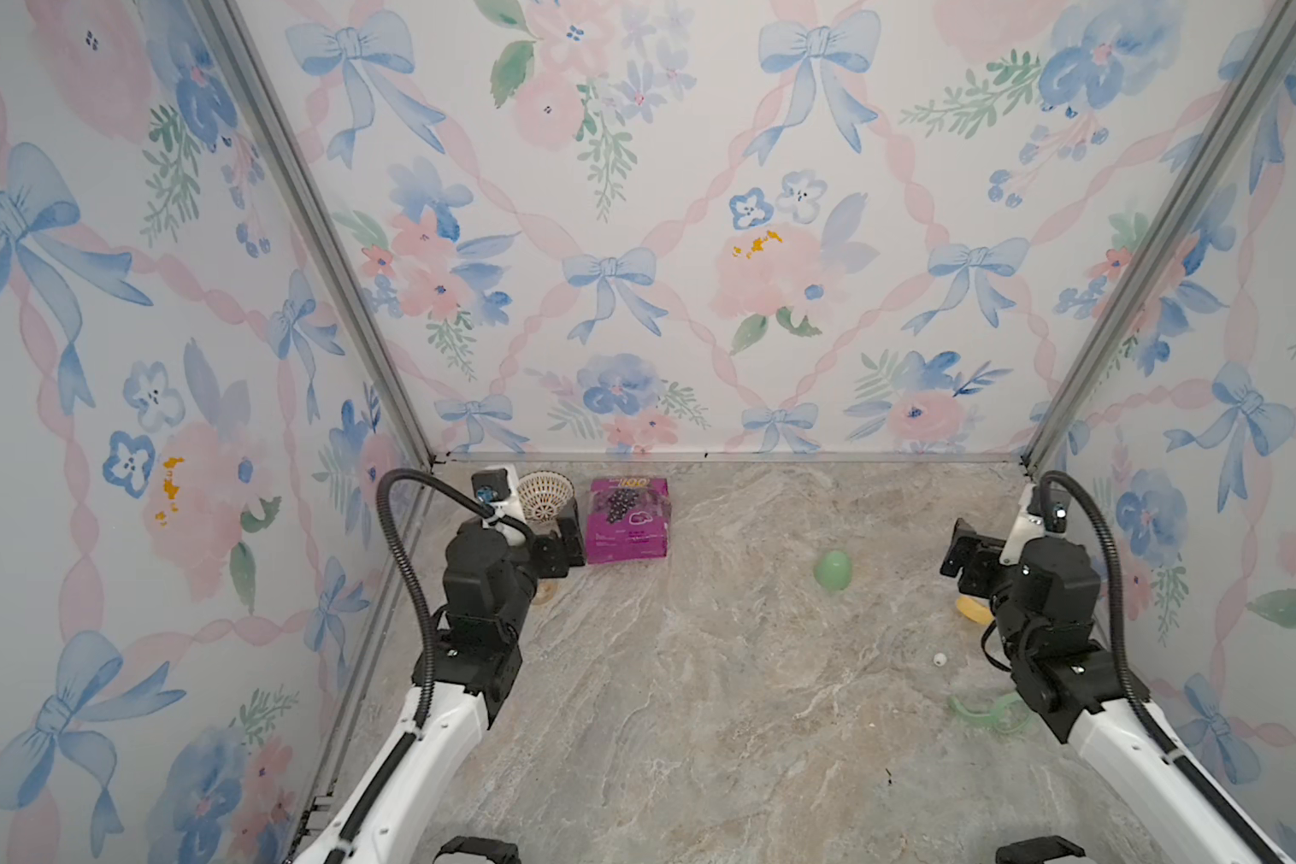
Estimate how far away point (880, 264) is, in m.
0.980
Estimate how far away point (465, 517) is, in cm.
114.2
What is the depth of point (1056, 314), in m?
1.038
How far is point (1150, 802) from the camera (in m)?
0.488
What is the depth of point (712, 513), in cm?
115.8
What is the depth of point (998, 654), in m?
0.978
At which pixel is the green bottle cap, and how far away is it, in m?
(833, 569), 1.044 m
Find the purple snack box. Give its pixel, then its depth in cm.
(628, 518), 105.7 cm
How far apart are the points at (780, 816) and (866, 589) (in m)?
0.392
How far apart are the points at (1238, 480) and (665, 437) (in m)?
0.869
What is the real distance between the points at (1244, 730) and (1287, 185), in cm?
65.7
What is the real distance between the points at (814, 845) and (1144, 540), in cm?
68.2
